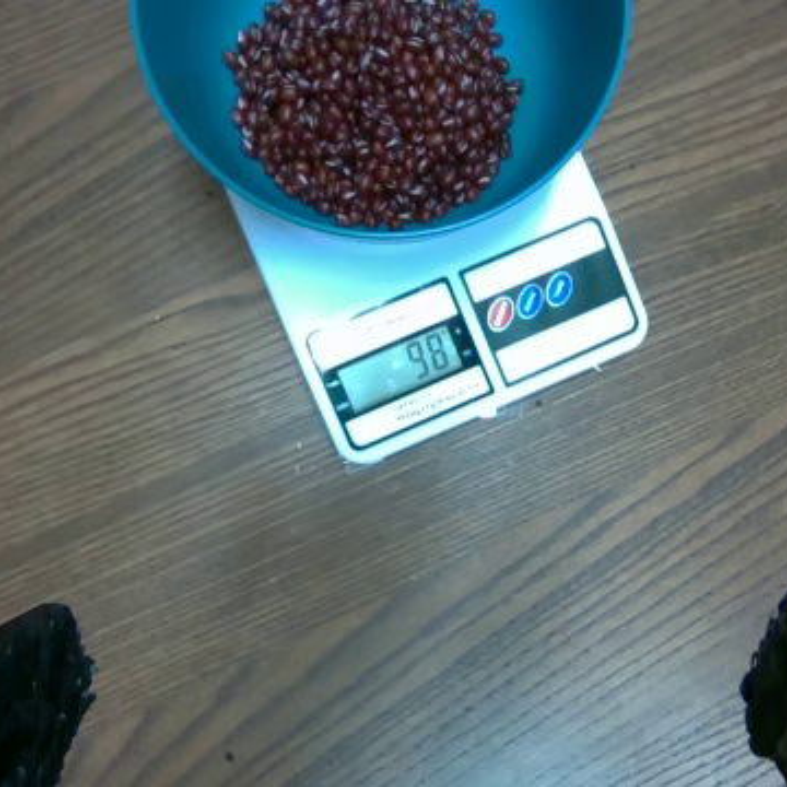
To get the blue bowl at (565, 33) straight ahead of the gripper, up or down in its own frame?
up
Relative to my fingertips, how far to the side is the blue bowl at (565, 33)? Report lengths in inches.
2.1 inches right
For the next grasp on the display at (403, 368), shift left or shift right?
left
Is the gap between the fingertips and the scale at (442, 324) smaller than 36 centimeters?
yes
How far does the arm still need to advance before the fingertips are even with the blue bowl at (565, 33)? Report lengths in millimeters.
247 millimeters
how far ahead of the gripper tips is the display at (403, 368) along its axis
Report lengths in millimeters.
217 millimeters
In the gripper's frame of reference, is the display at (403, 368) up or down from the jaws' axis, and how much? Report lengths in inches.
2.2 inches down
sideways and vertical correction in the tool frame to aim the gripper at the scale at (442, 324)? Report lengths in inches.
0.2 inches right / 1.5 inches down
